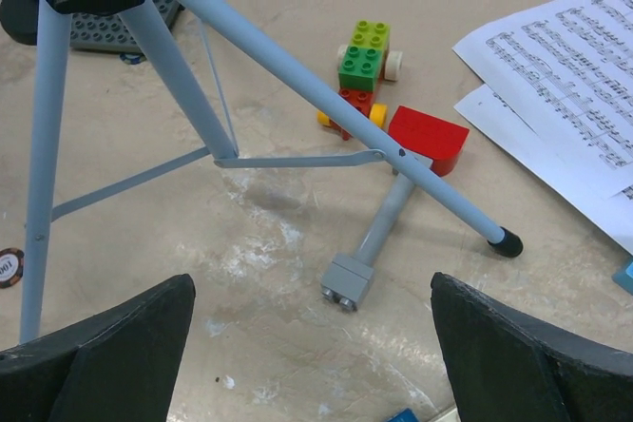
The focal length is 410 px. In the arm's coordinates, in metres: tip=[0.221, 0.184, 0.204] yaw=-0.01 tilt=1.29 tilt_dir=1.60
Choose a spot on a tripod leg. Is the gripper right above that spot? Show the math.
Tripod leg: pixel (52, 21)
Where the gripper would land: (348, 380)
Gap right in the image ≈ -0.109 m
Gap up in the image ≈ 0.124 m
Image right, in the arm's axes = (cos(yaw), sin(yaw)) = (cos(-0.01), sin(-0.01)) = (1.000, -0.010)
Image up, in the arm's axes = (-sin(yaw), cos(yaw)) = (0.010, 1.000)
Move = gap right × image right + gap up × image up = -0.109 × (1.000, -0.010) + 0.124 × (0.010, 1.000) = (-0.108, 0.125) m
Goal = tip + move = (0.221, 0.184) + (-0.108, 0.125) = (0.113, 0.309) m
Distance to move = √((-0.108)² + 0.125²) = 0.165 m
Lined up (within 0.02 m)? 0.165 ≥ 0.02, so no
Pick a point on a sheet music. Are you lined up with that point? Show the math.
Sheet music: pixel (595, 66)
Where the gripper would land: (348, 380)
Gap right in the image ≈ 0.238 m
Gap up in the image ≈ 0.259 m
Image right, in the arm's axes = (cos(yaw), sin(yaw)) = (cos(-0.01), sin(-0.01)) = (1.000, -0.010)
Image up, in the arm's axes = (-sin(yaw), cos(yaw)) = (0.010, 1.000)
Move = gap right × image right + gap up × image up = 0.238 × (1.000, -0.010) + 0.259 × (0.010, 1.000) = (0.241, 0.257) m
Goal = tip + move = (0.221, 0.184) + (0.241, 0.257) = (0.462, 0.441) m
Distance to move = √(0.241² + 0.257²) = 0.352 m
Lined up (within 0.02 m)? 0.352 ≥ 0.02, so no
